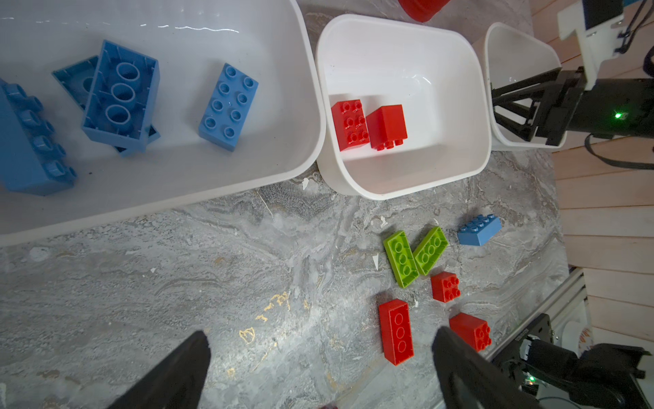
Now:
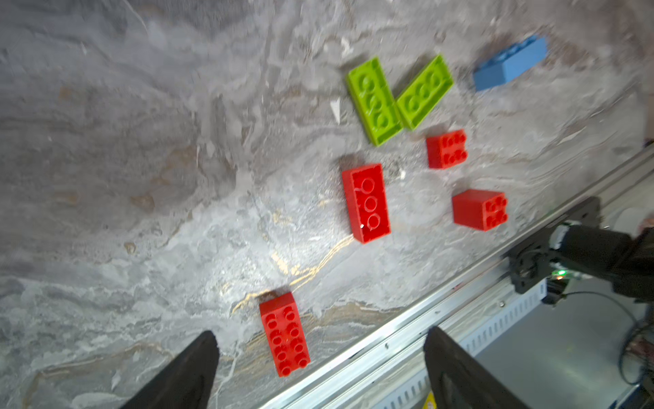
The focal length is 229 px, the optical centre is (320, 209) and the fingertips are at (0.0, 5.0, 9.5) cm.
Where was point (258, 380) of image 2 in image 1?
out of view
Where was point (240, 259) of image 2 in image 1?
[304, 379]
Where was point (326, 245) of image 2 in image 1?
[364, 363]
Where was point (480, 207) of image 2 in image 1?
[472, 332]
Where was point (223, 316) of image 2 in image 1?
out of view
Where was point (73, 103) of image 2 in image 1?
[220, 266]
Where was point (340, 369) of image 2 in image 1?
out of view
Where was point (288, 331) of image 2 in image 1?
out of view
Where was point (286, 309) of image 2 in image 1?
out of view
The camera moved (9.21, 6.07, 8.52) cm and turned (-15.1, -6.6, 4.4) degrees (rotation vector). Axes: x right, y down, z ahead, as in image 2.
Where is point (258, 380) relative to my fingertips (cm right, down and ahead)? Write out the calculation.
Match in image 1: out of view, so can't triangulate
Depth by eye ≈ 22.1 cm
Right of the camera ≈ -6.0 cm
Down from the camera ≈ 15.4 cm
Offset = (right, down, depth) - fingertips = (-6.0, 15.4, 22.1) - (0.0, 5.0, 9.5) = (-6.0, 10.4, 12.6) cm
Would the fingertips close on that exact spot? no
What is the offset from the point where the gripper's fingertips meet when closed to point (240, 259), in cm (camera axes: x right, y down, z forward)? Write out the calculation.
Match in image 1: (304, 379)
Lens distortion: small
Without the rotation = (304, 379) rotated by (15.1, 6.6, -4.4) degrees = (340, 299)
Shift in x = 340 - 240 = 100 px
Pixels from centre = 340 - 320 = 20 px
Depth = (focal length * move right - pixels from centre * move ahead) / shift = (229 * 9.21 - 20 * 8.52) / 100 = (2109.09 - 170.4) / 100 = 1938.69 / 100 = 19.4 cm
Right of the camera ≈ -6.8 cm
Down from the camera ≈ 4.0 cm
Offset = (right, down, depth) - fingertips = (-6.8, 4.0, 19.4) - (0.0, 5.0, 9.5) = (-6.8, -1.0, 9.9) cm
Would the fingertips close on that exact spot? no
